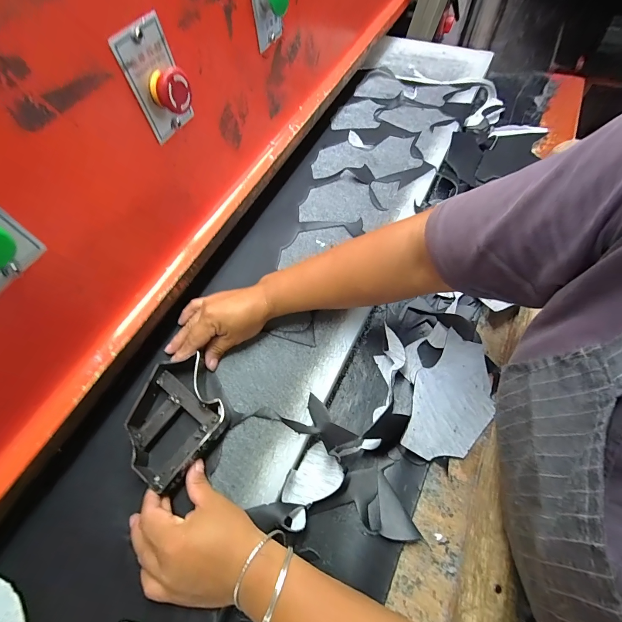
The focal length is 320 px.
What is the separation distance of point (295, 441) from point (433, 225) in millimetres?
281

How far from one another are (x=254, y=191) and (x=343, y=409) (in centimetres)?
34.8

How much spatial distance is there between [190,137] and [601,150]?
374mm

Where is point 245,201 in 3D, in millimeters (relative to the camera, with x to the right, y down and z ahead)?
(-98, -164, 474)

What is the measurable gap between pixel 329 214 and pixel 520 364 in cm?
38.8

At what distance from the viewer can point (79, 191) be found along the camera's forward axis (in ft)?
0.971

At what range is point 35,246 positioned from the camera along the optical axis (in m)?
0.264

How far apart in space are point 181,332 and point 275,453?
7.75 inches

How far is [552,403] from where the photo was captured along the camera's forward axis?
0.674ft

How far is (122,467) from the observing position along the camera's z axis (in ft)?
1.171

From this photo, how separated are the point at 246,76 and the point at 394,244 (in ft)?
0.983

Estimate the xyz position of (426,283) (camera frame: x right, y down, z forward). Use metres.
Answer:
(0.131, -0.031, 0.358)

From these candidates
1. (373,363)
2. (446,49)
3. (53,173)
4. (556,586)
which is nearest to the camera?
(556,586)

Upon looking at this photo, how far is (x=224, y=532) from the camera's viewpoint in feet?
0.956

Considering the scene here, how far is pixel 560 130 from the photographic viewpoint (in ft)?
2.000

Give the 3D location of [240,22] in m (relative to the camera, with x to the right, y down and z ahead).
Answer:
(-0.084, -0.343, 0.375)

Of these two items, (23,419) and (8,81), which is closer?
(8,81)

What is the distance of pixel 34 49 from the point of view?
219 mm

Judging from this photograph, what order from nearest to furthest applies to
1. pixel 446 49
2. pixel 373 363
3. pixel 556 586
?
1. pixel 556 586
2. pixel 373 363
3. pixel 446 49

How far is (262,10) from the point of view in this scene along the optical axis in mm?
395

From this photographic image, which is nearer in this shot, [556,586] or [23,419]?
[556,586]

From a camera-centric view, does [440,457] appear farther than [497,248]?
Yes

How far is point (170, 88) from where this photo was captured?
298 millimetres
